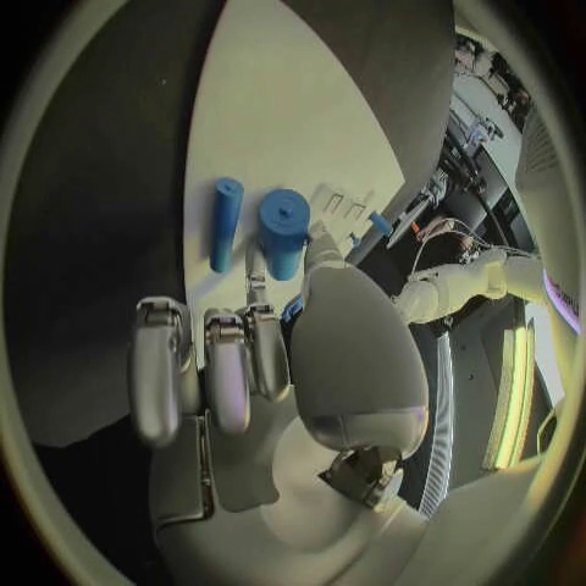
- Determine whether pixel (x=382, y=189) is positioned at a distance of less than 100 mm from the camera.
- Nope
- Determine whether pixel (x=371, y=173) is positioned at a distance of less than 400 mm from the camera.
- Yep
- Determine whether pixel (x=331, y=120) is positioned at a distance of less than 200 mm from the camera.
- Yep
